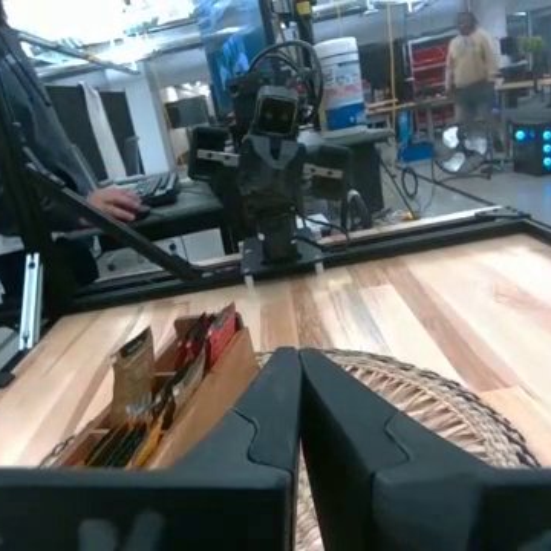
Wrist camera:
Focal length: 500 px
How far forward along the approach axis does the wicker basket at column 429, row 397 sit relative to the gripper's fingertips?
25 cm.
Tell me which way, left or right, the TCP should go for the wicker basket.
Right.
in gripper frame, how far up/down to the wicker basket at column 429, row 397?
Down 18 cm.
